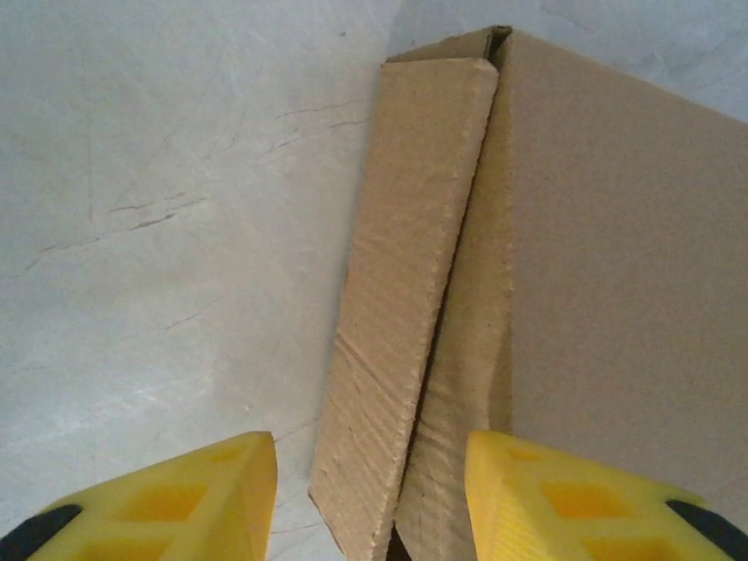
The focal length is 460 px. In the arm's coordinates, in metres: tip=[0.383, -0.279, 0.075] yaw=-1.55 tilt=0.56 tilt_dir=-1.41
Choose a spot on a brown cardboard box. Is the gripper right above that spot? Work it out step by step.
Brown cardboard box: pixel (605, 213)
Spot straight below the gripper: (274, 345)
Error right in the picture ~ 0.062 m
Error up in the picture ~ 0.043 m
Picture right, in the arm's axes = (cos(yaw), sin(yaw)) = (cos(-1.55), sin(-1.55)) = (0.021, -1.000)
Picture up, in the arm's axes = (-sin(yaw), cos(yaw)) = (1.000, 0.021)
Move = error right * picture right + error up * picture up = 0.062 * (0.021, -1.000) + 0.043 * (1.000, 0.021) = (0.044, -0.061) m
New position = tip + move = (0.383, -0.279) + (0.044, -0.061) = (0.427, -0.340) m
Distance to move = sqrt(0.044**2 + (-0.061)**2) = 0.075 m
Lined up (within 0.02 m)? 0.075 >= 0.02, so no
